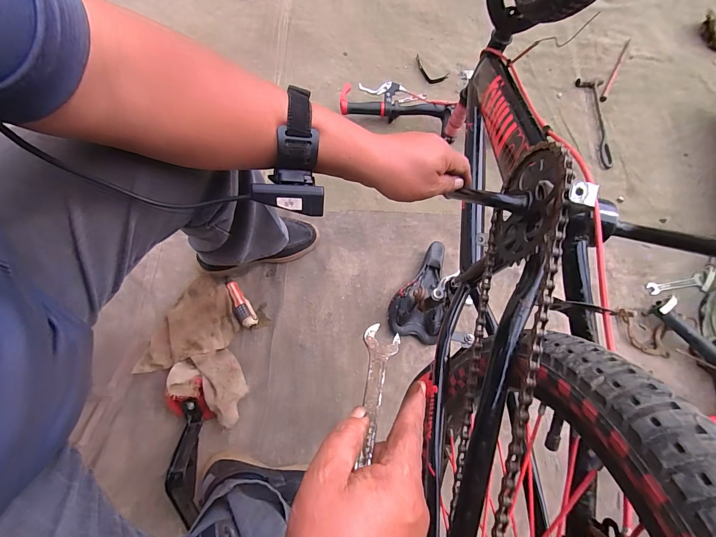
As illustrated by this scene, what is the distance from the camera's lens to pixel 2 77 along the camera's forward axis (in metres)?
0.175

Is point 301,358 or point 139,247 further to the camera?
point 301,358

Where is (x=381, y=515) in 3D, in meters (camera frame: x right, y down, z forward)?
(0.014, 0.142, 0.193)

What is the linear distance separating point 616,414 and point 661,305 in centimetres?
74.8

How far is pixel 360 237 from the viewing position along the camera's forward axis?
0.810 m

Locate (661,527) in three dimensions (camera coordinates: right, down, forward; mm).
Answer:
(146, 125, 161)

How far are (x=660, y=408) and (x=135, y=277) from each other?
87.5 cm

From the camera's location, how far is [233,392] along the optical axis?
651 millimetres

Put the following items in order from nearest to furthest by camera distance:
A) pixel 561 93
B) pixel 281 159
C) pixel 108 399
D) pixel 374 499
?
1. pixel 374 499
2. pixel 281 159
3. pixel 108 399
4. pixel 561 93

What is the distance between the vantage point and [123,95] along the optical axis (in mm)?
227

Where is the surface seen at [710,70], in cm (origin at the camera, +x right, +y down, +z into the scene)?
(100.9, -56.6, 95.9)

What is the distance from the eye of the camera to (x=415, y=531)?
19.9 centimetres

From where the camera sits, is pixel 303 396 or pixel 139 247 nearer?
pixel 139 247

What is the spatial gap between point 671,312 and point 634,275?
10.8cm

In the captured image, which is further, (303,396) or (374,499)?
(303,396)

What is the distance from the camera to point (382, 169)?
0.316 m

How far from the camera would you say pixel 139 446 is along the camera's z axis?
65.3 cm

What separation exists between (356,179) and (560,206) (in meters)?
0.182

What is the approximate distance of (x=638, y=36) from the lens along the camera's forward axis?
0.967 meters

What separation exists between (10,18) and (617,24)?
1368mm

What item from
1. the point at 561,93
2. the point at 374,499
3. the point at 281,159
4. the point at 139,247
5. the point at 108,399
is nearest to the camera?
the point at 374,499

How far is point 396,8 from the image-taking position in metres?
1.013

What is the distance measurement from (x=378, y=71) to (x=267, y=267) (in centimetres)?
63.8
